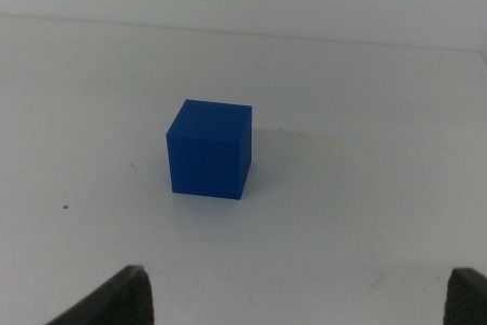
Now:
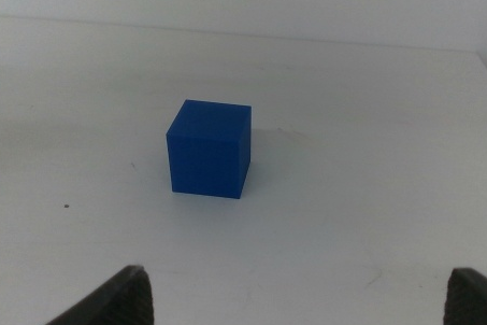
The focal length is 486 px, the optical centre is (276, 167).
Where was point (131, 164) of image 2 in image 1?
[131, 164]
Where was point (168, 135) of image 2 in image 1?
[168, 135]
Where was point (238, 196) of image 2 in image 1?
[238, 197]
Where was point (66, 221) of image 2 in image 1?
[65, 222]
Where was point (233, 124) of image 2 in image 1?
[234, 124]
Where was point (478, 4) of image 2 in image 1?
[481, 4]
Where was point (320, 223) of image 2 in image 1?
[322, 224]
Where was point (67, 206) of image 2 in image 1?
[66, 207]
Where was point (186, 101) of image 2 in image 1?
[186, 101]
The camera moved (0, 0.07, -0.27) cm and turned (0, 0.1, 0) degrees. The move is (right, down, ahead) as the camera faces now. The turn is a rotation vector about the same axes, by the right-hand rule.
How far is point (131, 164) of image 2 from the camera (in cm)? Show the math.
Same point in image 1: (131, 164)
Lens distortion: small
Corrected for the turn = (131, 164) rotated by (0, -0.1, 0) degrees = (130, 164)
Shift in x = 130 − 131 = -1 px, too small to triangulate
Estimated depth ≈ 39.4 cm
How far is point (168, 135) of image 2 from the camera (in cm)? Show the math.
Same point in image 1: (168, 135)
Lens distortion: small
Corrected for the turn = (168, 135) rotated by (0, -0.1, 0) degrees = (167, 135)
Shift in x = 167 − 168 = -1 px, too small to triangulate
Estimated depth ≈ 33.7 cm
